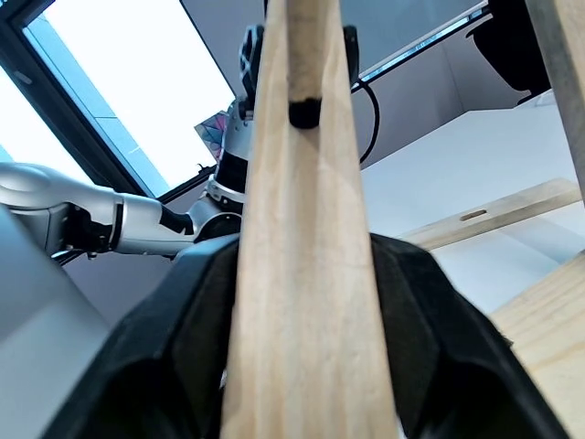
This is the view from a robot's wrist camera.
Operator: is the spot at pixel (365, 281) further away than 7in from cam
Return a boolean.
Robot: false
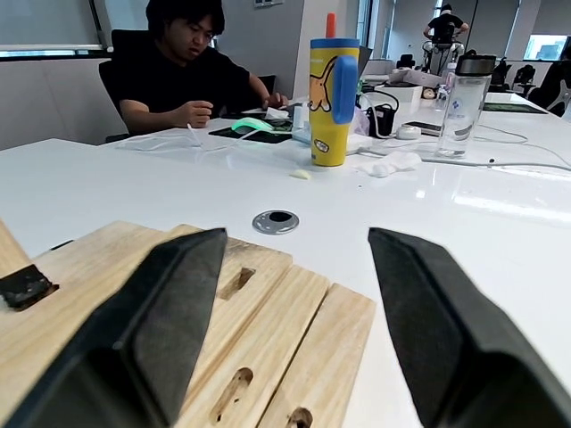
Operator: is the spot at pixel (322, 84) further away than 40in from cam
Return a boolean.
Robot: false
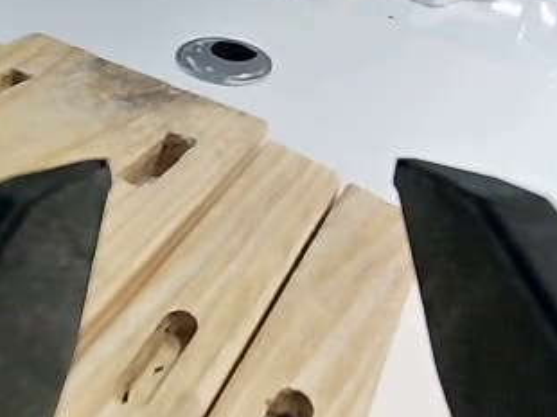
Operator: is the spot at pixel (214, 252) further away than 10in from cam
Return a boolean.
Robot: false
